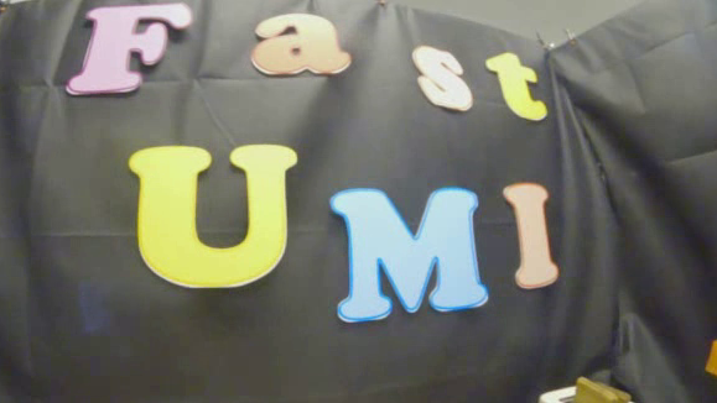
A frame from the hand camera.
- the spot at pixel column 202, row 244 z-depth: 0.775 m
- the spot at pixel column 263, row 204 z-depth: 0.839 m
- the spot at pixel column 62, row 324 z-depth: 0.605 m
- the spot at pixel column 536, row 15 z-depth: 2.402 m
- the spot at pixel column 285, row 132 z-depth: 0.901 m
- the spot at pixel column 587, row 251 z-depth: 1.132 m
